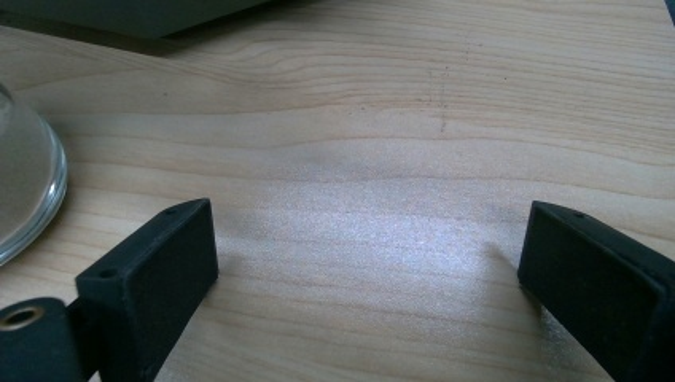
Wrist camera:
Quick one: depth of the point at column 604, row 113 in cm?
9.9
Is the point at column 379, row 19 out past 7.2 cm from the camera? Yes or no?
Yes.
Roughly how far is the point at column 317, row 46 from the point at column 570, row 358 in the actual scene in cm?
10.5
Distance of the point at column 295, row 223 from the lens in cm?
8.2
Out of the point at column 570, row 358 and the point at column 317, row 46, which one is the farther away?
point at column 317, row 46
